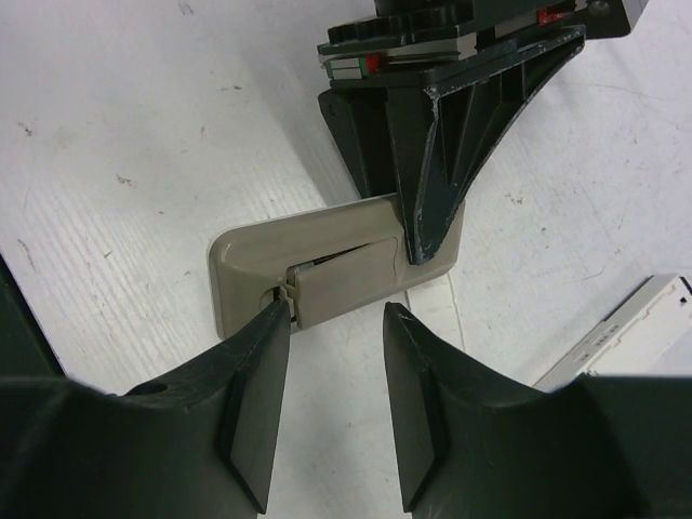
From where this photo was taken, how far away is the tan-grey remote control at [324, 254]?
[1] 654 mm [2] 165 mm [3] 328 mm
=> 2
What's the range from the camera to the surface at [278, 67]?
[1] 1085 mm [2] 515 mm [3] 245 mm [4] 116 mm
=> 3
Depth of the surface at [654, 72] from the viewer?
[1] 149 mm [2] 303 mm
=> 2
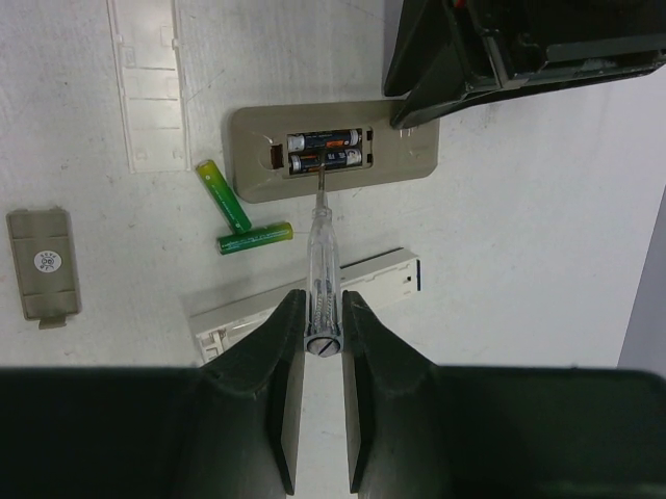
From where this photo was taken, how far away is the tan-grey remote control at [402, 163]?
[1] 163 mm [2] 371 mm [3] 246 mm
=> 3
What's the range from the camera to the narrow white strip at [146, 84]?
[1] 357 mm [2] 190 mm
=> 2
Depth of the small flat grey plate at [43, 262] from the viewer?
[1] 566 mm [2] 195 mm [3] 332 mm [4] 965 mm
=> 2
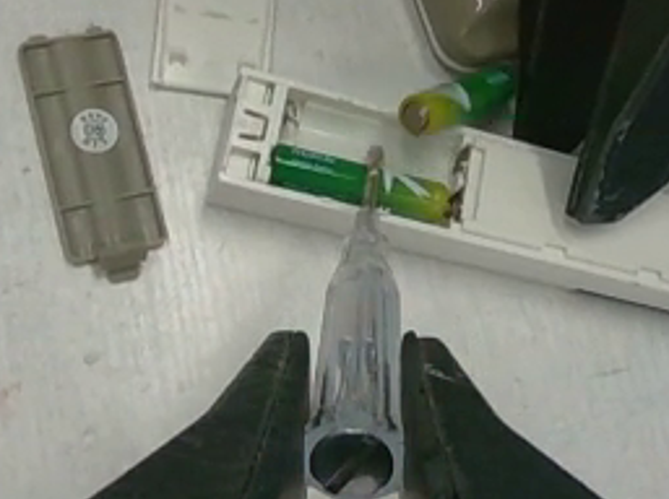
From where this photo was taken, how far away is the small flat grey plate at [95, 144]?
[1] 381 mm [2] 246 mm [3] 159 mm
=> 2
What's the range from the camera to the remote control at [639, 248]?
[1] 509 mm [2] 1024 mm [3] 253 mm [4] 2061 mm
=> 3
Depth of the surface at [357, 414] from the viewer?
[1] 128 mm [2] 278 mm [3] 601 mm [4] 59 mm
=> 1
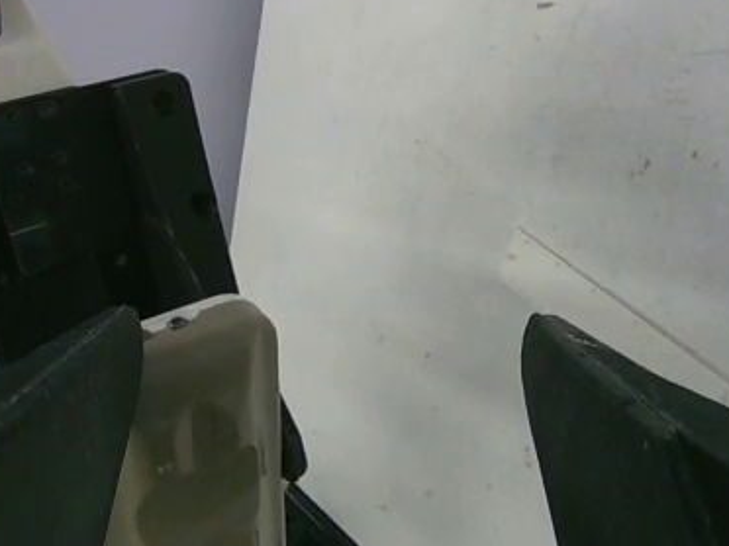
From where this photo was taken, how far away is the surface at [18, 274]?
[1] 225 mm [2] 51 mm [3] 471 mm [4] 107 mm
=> 1
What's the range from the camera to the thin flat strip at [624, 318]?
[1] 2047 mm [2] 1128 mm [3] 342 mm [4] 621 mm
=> 3
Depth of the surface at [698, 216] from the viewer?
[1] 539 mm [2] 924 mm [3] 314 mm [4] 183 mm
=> 3
